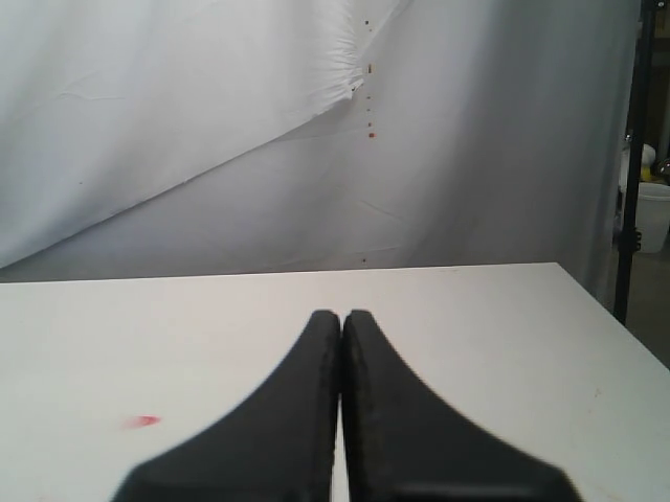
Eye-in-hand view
Would you say the point at <577, 427> is behind the point at <291, 236>, depth-wise, from the camera's view? Reply YES or NO. NO
From the viewpoint of this shot, is the point at <370, 286> under 40 centimeters away? Reply YES or NO. NO
Range to the point at <595, 151> in cm? Digits only. 93.9
How far away from the viewer does the point at <138, 37> sit in cm? Digits only. 81.8
From where this photo was taken, how far away is the point at <261, 29> in cm? Digits only. 82.7
I want to know how far the point at <266, 83> is from the camera. (in cm) Digits only. 85.6
